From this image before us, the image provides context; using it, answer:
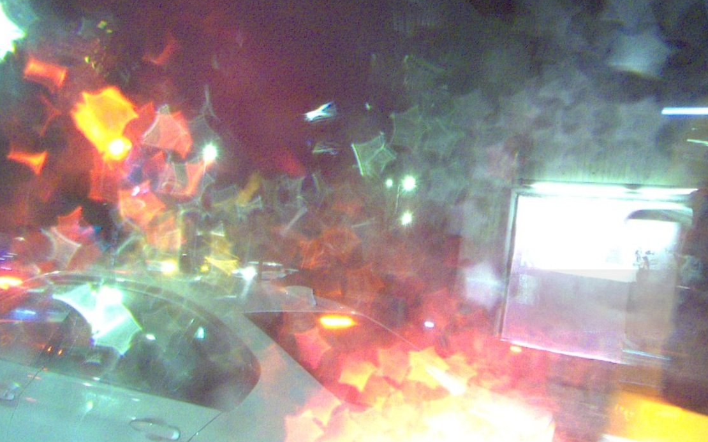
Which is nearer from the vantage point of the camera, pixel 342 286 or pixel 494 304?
pixel 494 304

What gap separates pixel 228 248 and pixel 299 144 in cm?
4349

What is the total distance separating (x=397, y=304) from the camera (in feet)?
39.3

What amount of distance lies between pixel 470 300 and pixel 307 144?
69.8ft

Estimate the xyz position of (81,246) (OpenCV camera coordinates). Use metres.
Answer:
(-24.30, 2.11, 54.82)

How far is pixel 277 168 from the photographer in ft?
94.4

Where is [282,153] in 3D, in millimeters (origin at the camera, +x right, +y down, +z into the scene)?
(-3267, -2924, 28744)

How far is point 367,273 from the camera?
16563mm

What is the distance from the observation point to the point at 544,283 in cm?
1066

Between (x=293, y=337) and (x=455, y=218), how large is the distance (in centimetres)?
1574

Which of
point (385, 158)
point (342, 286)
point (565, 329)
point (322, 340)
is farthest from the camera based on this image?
point (385, 158)

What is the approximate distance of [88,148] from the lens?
194 ft

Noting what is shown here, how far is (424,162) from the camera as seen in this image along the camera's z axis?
37687 millimetres

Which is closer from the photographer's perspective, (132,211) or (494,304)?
(494,304)

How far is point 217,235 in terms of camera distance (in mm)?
71077

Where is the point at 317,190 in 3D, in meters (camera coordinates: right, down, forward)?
(-1.74, -1.34, 29.40)

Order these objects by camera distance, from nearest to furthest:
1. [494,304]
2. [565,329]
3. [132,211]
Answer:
[494,304] → [565,329] → [132,211]

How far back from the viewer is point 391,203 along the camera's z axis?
35.5 m

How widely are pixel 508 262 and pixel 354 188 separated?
1081 inches

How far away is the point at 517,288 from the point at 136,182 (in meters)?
7.39

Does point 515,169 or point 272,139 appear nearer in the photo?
point 515,169

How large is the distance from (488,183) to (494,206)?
16.6 inches

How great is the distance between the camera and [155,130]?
63.5m
